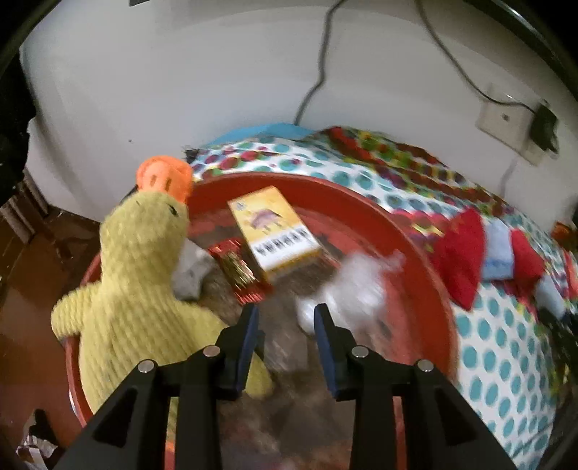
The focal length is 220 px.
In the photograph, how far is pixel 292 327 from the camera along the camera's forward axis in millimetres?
167

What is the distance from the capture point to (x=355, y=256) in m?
0.14

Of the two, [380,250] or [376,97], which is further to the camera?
[376,97]

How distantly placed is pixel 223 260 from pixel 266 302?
0.167ft

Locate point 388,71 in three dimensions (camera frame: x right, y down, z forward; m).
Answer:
(0.142, -0.243, 0.205)

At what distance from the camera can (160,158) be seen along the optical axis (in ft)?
0.46

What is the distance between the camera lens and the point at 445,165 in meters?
0.28

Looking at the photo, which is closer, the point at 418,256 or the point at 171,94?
the point at 418,256

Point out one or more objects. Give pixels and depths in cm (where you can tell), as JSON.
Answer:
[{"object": "duck", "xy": [134, 275], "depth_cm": 10.6}, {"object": "clear wrap", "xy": [358, 286]}, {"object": "candy", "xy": [238, 269], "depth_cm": 17.7}, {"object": "red bowl", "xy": [426, 289], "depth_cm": 15.4}, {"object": "yellow box", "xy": [275, 231], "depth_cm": 18.5}]

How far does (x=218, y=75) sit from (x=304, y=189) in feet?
0.88

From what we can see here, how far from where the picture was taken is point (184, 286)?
16.7 cm

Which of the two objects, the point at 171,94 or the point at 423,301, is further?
the point at 171,94

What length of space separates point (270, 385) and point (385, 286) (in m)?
0.13

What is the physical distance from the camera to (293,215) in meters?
0.20

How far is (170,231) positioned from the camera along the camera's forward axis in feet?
0.39

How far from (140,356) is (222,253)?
116 millimetres

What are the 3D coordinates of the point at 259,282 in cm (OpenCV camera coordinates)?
(-2.0, 2.7, 17.5)

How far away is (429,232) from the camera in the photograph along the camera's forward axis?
22.4 centimetres
